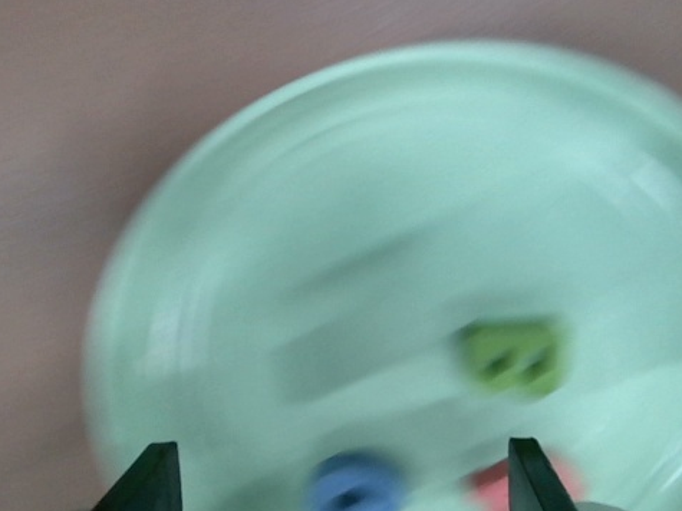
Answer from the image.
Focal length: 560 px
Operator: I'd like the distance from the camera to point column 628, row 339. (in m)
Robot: 0.169 m
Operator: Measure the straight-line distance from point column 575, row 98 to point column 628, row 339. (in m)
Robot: 0.081 m
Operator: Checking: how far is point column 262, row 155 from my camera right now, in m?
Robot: 0.149 m
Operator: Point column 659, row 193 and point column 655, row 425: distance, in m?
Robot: 0.080 m
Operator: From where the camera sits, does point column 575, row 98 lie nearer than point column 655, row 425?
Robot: yes
